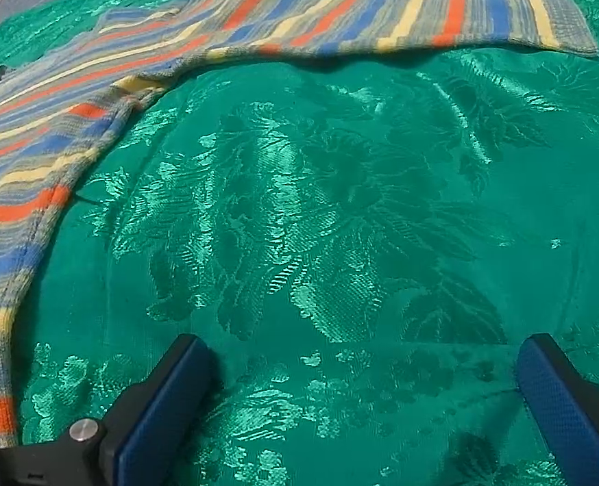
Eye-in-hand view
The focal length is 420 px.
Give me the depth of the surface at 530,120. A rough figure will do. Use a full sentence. From where the picture was taken, the surface at 530,120 is about 142 millimetres away.
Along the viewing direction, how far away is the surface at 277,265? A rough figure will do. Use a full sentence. From where the picture was taken, the surface at 277,265 is about 122 millimetres away.
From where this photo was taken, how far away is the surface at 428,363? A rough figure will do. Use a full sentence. The surface at 428,363 appears at a camera distance of 96 millimetres.
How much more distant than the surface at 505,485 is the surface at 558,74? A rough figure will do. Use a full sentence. The depth offset of the surface at 558,74 relative to the surface at 505,485 is 82 millimetres.
